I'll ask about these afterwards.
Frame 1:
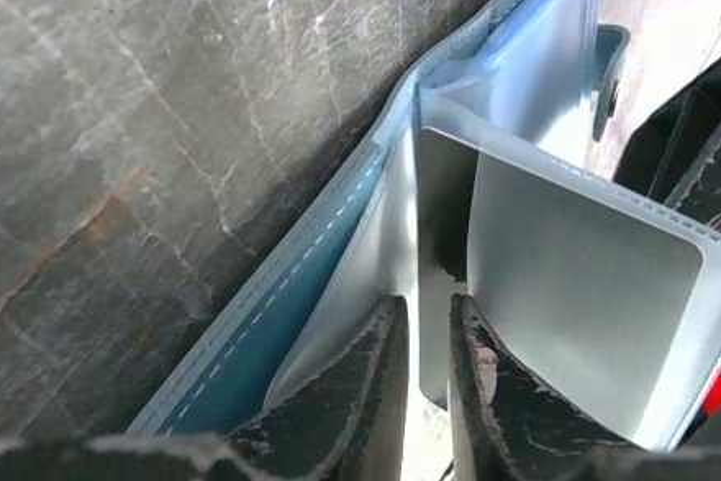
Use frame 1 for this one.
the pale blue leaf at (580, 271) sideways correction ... 1.0 inches to the right
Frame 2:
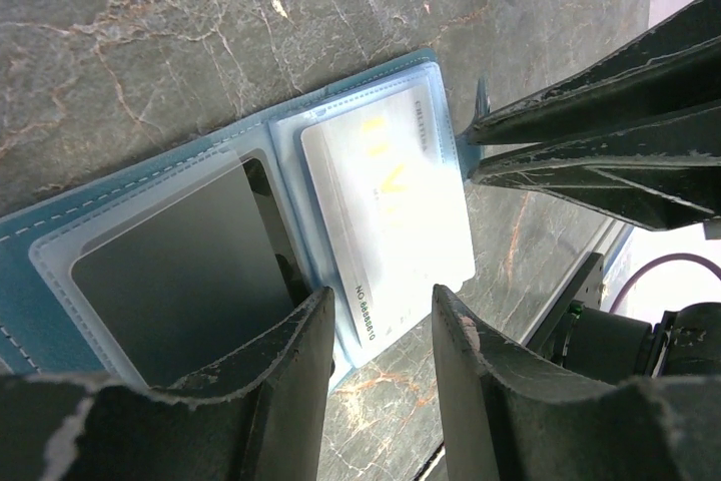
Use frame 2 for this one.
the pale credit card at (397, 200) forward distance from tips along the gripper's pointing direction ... 1.2 inches
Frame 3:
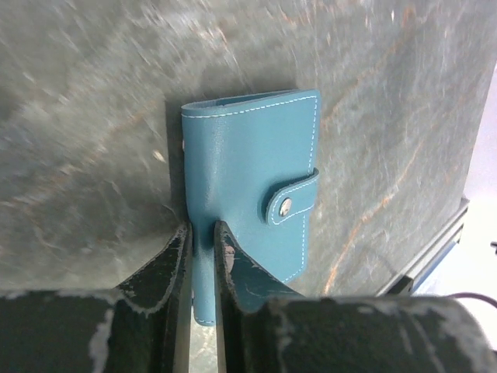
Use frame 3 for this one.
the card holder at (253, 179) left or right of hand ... right
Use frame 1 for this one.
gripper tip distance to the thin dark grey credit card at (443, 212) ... 1.1 inches
